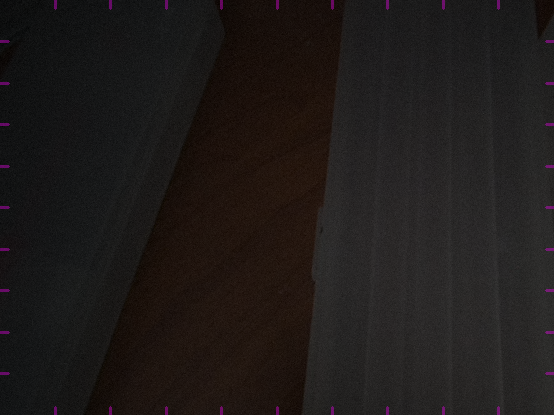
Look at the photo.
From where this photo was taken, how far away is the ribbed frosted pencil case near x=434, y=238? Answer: Roughly 13.6 cm
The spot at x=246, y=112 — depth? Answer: Roughly 19.6 cm
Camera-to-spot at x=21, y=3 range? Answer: Roughly 30.0 cm
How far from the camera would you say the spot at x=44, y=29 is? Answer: Roughly 21.3 cm
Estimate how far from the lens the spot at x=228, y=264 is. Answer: Roughly 17.4 cm
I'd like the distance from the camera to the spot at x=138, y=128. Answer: Roughly 18.1 cm
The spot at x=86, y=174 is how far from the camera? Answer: Roughly 18.1 cm
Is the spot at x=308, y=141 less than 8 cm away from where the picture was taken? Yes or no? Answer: No
